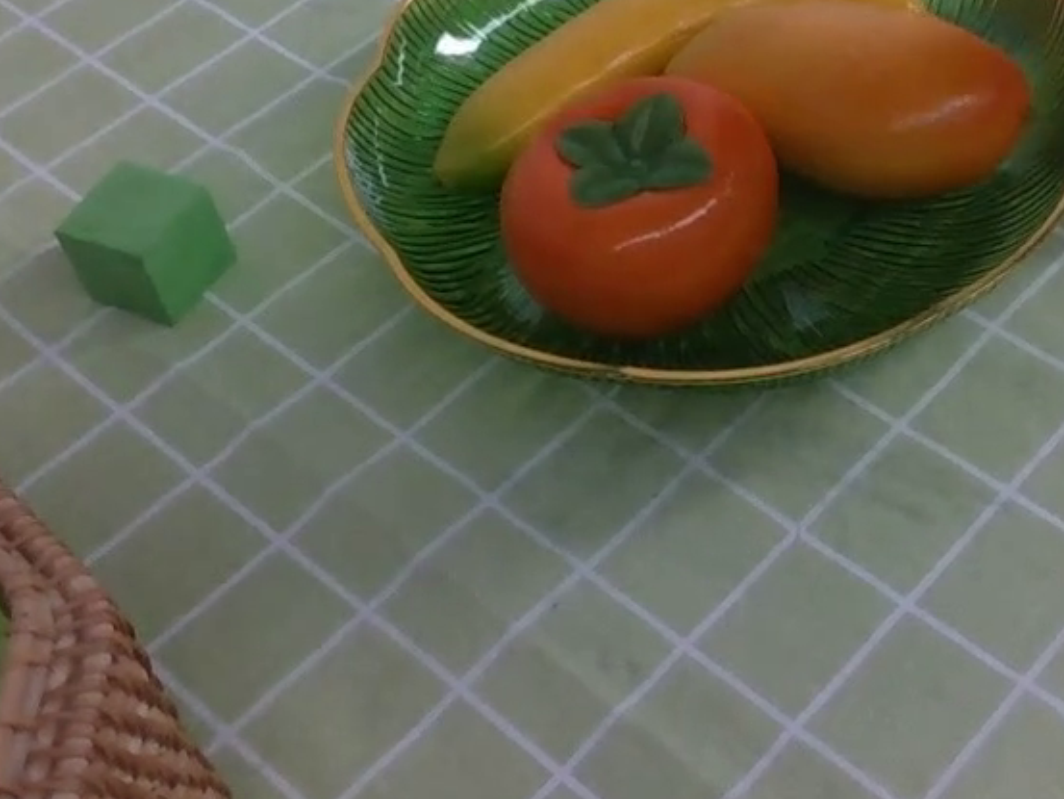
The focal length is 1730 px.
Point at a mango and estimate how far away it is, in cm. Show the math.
Location: (887, 97)
Endpoints: (675, 76), (1028, 121)
Size in the image = √((1028 - 675)² + (121 - 76)²) = 356 px
True size ≈ 11.0 cm
Depth = focal length · true size / size in the image = 1730 · 11.0 / 356 = 53.5 cm
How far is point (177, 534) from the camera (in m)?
0.500
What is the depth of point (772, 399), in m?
0.515
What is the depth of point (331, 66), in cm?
64.4
